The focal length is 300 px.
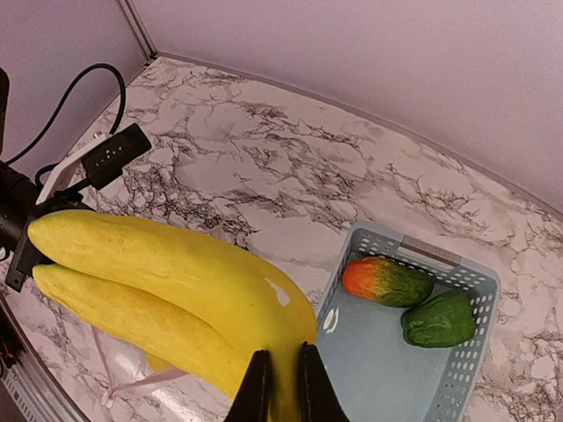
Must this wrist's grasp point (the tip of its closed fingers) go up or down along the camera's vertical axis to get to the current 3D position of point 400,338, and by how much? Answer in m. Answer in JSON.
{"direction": "down", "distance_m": 0.122}

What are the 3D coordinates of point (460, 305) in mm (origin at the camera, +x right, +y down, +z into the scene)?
(221, 115, 301)

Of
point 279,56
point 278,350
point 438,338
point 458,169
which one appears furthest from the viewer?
point 279,56

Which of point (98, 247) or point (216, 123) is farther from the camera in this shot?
point (216, 123)

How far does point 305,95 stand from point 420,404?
1.835 ft

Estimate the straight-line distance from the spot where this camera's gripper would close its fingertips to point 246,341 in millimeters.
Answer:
14

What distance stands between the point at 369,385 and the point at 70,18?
3.024ft

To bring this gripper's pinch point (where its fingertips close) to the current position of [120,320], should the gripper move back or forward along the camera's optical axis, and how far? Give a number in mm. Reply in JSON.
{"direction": "forward", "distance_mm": 32}

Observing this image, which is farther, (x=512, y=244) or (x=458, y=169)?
(x=458, y=169)

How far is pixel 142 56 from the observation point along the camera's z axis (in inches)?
29.09

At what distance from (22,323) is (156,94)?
57.9 cm

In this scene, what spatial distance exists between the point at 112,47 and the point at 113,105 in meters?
0.176

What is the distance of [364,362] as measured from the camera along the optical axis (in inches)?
13.81

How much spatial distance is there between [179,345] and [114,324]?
0.036 metres

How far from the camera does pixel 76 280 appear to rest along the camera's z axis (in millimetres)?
127

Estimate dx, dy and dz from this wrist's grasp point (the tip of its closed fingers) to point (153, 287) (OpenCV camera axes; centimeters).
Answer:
(-5.3, -1.8, 2.7)

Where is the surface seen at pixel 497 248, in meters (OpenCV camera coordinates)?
(0.353, 0.063, 0.388)

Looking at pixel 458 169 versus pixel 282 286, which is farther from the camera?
pixel 458 169

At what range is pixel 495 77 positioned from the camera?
319mm

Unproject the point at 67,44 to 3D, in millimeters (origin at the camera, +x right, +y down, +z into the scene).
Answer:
(-491, -389, 529)

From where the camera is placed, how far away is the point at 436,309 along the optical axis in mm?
310

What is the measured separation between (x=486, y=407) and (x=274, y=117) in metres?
0.600

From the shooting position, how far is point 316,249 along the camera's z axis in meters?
0.431

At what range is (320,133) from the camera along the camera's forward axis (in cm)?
51.8

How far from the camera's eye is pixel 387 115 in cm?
51.6

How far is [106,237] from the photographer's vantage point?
0.400 ft

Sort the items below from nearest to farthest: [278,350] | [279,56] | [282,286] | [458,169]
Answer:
[278,350] → [282,286] → [458,169] → [279,56]
